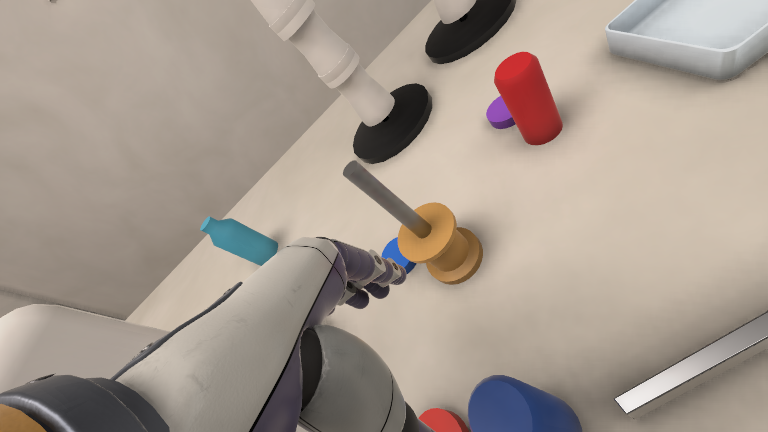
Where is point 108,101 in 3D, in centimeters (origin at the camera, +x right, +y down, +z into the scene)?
(-124.3, -51.7, 140.2)

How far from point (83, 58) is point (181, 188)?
68.0 centimetres

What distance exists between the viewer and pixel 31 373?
226 millimetres

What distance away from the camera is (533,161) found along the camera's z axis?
14.20 inches

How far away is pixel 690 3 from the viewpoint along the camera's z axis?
1.084 ft

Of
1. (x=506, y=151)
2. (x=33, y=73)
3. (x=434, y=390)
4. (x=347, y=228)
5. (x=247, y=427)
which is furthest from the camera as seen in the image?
(x=33, y=73)

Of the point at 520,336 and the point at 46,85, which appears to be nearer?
the point at 520,336

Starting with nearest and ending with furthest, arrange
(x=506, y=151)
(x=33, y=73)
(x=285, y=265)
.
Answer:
(x=285, y=265) < (x=506, y=151) < (x=33, y=73)

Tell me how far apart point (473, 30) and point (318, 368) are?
618mm

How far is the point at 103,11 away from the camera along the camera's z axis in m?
1.23

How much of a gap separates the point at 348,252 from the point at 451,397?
0.720 feet

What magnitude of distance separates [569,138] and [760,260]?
0.18 metres

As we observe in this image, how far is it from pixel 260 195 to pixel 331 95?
100.0 centimetres

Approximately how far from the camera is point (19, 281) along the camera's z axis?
1784mm

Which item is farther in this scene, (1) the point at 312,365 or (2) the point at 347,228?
(2) the point at 347,228

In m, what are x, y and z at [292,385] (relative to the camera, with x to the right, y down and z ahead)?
(-0.023, 0.042, 0.077)

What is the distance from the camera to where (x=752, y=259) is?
212 mm

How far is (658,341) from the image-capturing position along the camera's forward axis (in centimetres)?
22.1

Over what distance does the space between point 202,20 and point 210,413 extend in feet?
5.61

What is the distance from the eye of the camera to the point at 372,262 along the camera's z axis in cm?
17.3

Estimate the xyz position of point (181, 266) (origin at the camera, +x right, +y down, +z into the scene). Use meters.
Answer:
(-0.654, 0.163, 1.004)

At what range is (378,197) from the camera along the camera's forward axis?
268mm

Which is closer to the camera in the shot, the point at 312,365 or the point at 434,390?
the point at 312,365
